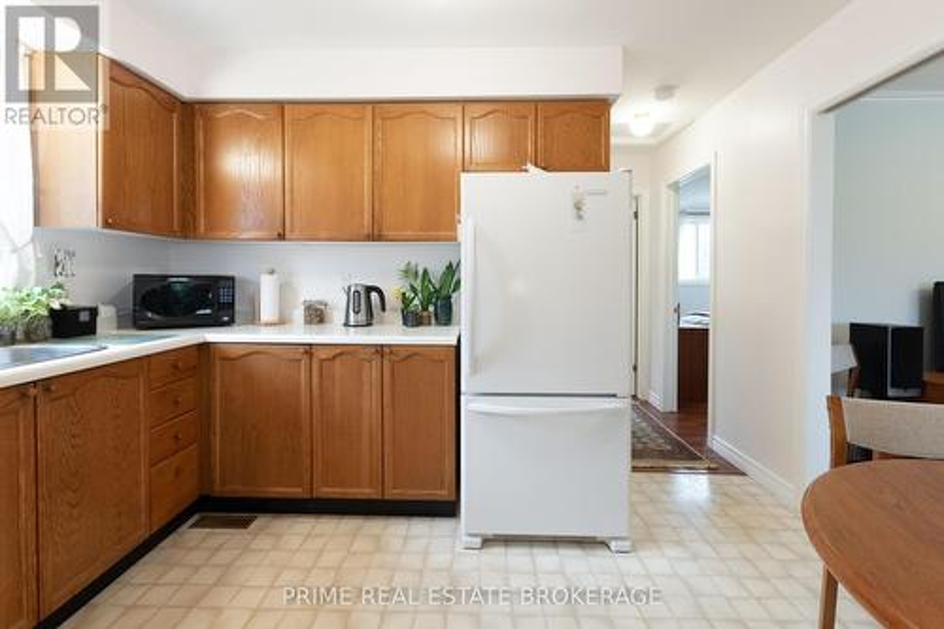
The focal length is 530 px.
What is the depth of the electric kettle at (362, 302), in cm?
288.9
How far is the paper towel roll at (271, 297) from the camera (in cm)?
301.0
